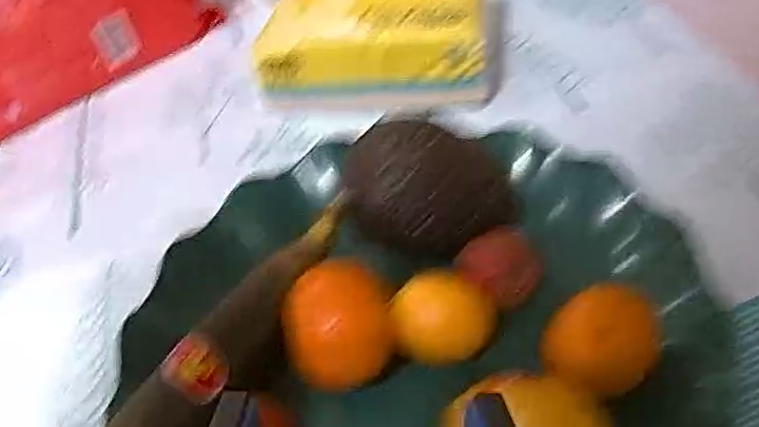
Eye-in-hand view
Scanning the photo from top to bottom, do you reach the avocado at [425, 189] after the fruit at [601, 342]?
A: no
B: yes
A: no
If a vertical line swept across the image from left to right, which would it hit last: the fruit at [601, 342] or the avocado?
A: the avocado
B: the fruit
B: the fruit
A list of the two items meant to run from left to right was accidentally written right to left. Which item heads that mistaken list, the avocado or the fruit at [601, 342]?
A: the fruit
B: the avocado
A: the fruit
